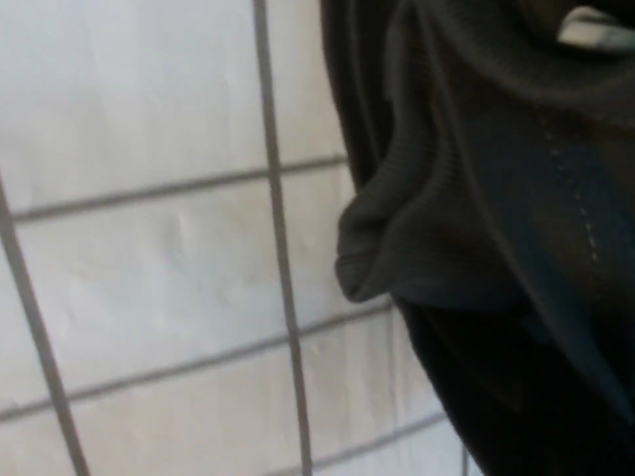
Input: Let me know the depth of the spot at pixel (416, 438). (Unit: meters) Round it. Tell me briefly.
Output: Measured from the camera, the spot at pixel (416, 438) is 0.16 meters away.
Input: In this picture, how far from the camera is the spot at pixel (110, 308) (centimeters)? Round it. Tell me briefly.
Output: The spot at pixel (110, 308) has a depth from the camera of 11 centimeters.
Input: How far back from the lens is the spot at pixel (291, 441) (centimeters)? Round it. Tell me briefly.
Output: The z-distance from the camera to the spot at pixel (291, 441) is 14 centimeters.
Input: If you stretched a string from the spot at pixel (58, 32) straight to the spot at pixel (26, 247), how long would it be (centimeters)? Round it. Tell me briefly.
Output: The spot at pixel (58, 32) and the spot at pixel (26, 247) are 3 centimeters apart.
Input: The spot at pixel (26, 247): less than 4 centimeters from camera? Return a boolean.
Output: false
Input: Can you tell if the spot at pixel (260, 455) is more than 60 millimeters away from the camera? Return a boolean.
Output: true
